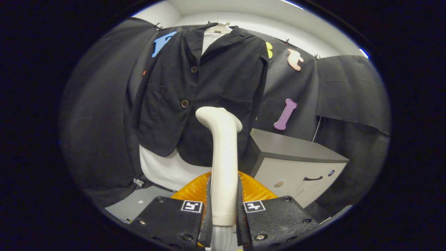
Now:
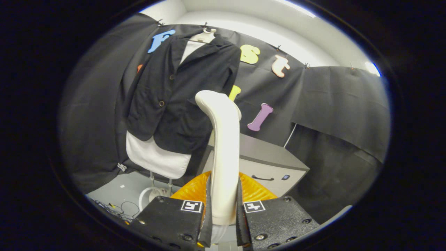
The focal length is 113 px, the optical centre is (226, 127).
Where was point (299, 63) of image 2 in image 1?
[310, 55]
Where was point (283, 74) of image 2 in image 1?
[299, 67]
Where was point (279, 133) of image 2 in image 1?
[305, 128]
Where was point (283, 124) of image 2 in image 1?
[308, 118]
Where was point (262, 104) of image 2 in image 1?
[287, 100]
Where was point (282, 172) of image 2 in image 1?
[328, 168]
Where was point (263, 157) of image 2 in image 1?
[314, 155]
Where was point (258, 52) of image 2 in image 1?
[271, 47]
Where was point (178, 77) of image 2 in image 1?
[203, 69]
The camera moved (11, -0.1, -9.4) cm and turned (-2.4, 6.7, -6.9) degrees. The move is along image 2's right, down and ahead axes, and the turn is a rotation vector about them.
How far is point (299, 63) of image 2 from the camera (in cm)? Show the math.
Match in image 1: (310, 55)
Lens distortion: too large to triangulate
Depth ≈ 81.8 cm
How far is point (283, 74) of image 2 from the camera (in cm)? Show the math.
Match in image 1: (299, 67)
Lens distortion: too large to triangulate
Depth ≈ 86.6 cm
